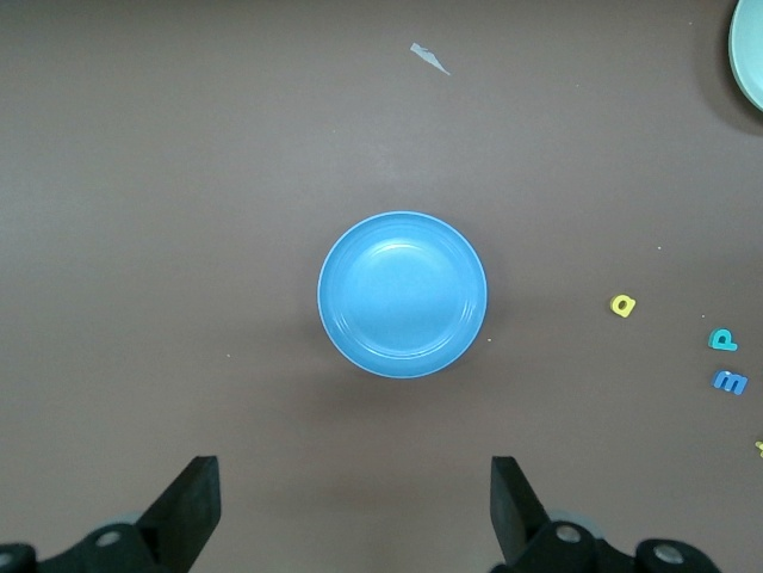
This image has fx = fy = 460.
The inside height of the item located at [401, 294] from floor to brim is 1.8 centimetres.
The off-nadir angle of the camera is 7°.
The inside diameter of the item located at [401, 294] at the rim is 18.6 centimetres.
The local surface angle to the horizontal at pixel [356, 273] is 10°.
